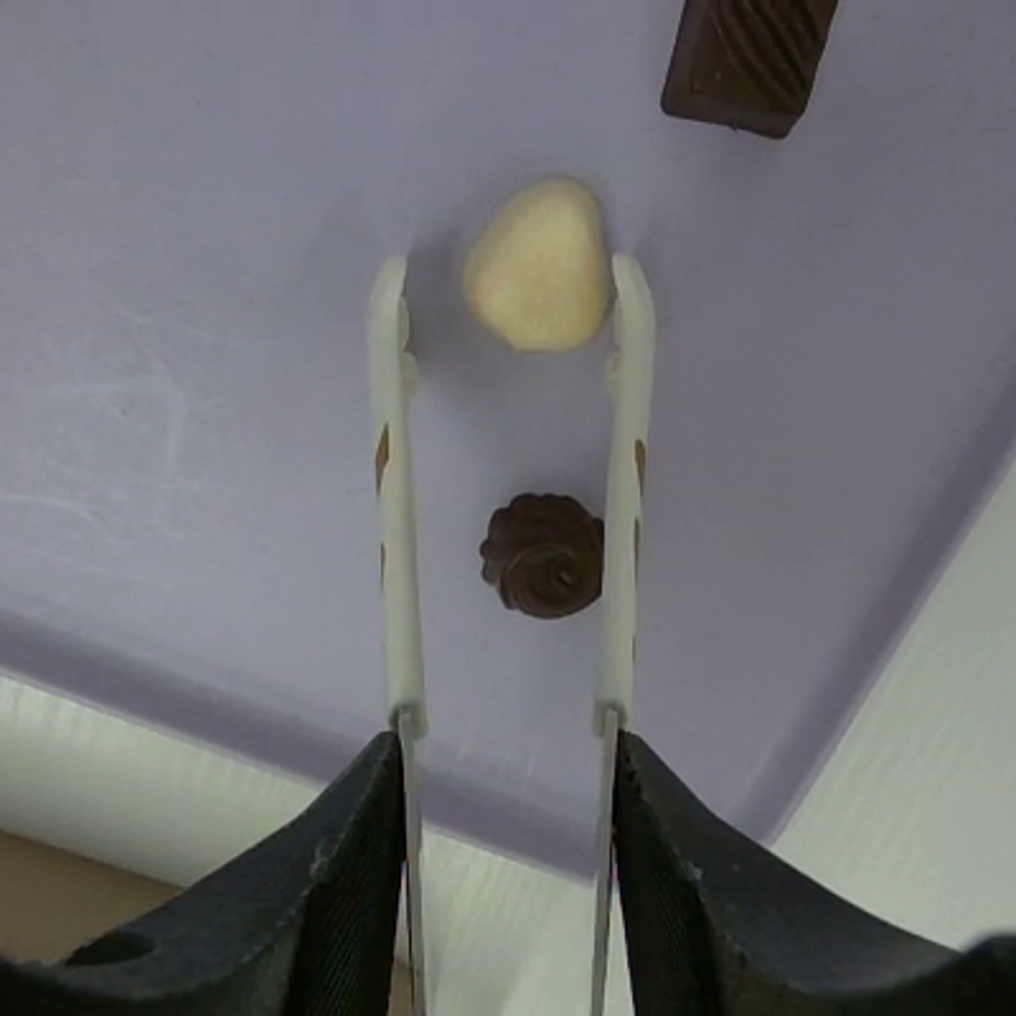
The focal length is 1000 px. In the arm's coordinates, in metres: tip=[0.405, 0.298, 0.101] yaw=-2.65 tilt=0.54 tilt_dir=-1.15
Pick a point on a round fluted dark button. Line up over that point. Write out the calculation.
Round fluted dark button: at (544, 554)
Spot straight below the gripper: (493, 591)
Gap right in the picture ~ 0.011 m
Gap up in the picture ~ 0.011 m
Picture right, in the arm's axes = (cos(yaw), sin(yaw)) = (cos(-2.65), sin(-2.65)) = (-0.882, -0.472)
Picture up, in the arm's axes = (-sin(yaw), cos(yaw)) = (0.472, -0.882)
Move = gap right * picture right + gap up * picture up = 0.011 * (-0.882, -0.472) + 0.011 * (0.472, -0.882) = (-0.005, -0.015) m
New position = tip + move = (0.405, 0.298) + (-0.005, -0.015) = (0.400, 0.283) m
Distance to move = sqrt((-0.005)**2 + (-0.015)**2) = 0.016 m
Lined up before moving (within 0.02 m)? 0.016 < 0.02, so yes
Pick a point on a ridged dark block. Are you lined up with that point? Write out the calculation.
Ridged dark block: at (748, 57)
Spot straight below the gripper: (493, 591)
Gap right in the picture ~ 0.047 m
Gap up in the picture ~ 0.105 m
Picture right, in the arm's axes = (cos(yaw), sin(yaw)) = (cos(-2.65), sin(-2.65)) = (-0.882, -0.472)
Picture up, in the arm's axes = (-sin(yaw), cos(yaw)) = (0.472, -0.882)
Move = gap right * picture right + gap up * picture up = 0.047 * (-0.882, -0.472) + 0.105 * (0.472, -0.882) = (0.008, -0.115) m
New position = tip + move = (0.405, 0.298) + (0.008, -0.115) = (0.413, 0.183) m
Distance to move = sqrt(0.008**2 + (-0.115)**2) = 0.115 m
Lined up (within 0.02 m)? 0.115 >= 0.02, so no
